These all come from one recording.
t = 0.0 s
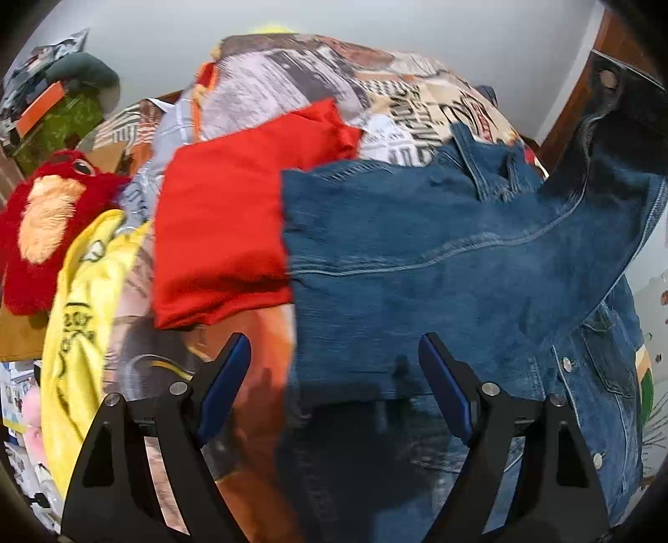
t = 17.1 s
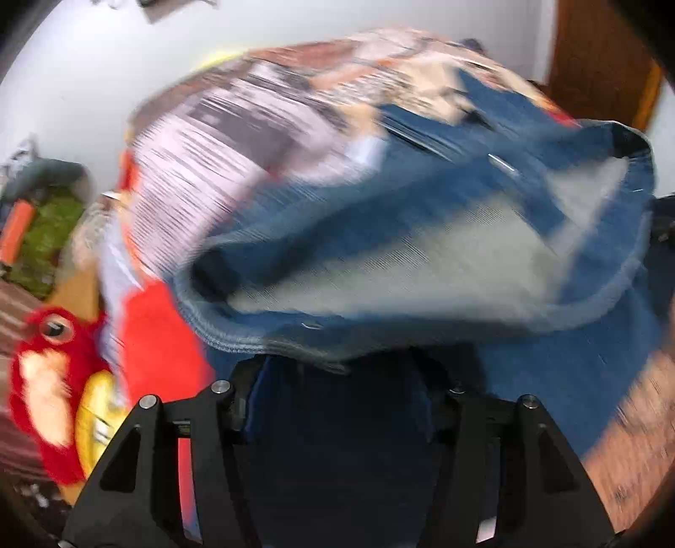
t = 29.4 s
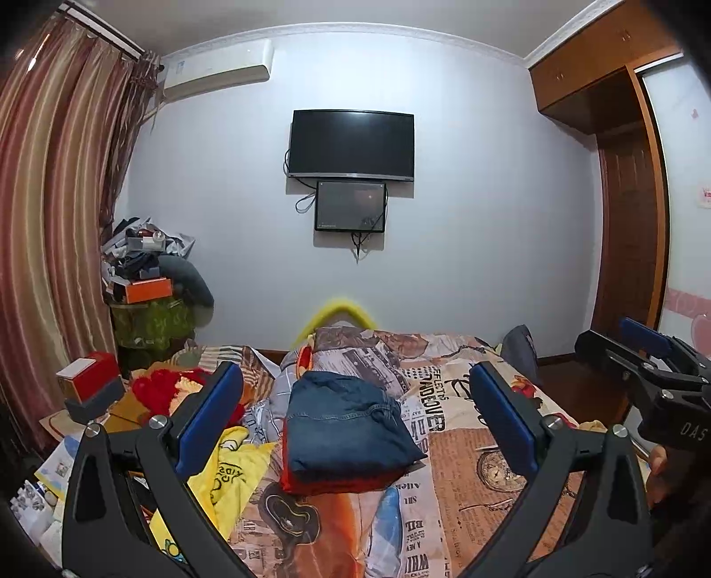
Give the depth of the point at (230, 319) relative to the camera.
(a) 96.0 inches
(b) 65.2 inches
b

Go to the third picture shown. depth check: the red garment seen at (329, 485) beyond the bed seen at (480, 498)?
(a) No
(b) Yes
b

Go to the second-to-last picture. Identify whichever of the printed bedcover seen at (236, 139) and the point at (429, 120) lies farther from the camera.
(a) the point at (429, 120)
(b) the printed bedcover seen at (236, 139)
b

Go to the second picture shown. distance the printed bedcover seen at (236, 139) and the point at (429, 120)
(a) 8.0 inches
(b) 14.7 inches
a

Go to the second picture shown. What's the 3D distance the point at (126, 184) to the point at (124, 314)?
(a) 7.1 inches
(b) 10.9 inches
a

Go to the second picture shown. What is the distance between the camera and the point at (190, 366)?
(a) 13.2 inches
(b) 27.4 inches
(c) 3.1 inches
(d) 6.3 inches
d

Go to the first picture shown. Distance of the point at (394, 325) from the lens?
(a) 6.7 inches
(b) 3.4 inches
a

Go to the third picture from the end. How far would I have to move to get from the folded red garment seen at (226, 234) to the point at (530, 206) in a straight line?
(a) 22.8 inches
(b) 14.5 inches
b

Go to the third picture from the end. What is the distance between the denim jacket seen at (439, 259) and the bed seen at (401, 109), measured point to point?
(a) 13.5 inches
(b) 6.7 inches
a

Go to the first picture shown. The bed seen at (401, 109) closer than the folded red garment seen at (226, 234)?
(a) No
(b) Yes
a

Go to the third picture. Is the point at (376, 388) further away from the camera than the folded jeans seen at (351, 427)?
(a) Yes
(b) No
a

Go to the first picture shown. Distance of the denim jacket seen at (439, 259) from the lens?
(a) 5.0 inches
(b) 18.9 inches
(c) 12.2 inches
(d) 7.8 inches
d

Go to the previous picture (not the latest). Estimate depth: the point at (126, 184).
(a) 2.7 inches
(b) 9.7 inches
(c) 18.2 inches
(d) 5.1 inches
b

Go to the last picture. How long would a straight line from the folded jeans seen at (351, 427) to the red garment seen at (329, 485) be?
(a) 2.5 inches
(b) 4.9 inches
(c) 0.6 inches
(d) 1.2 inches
b

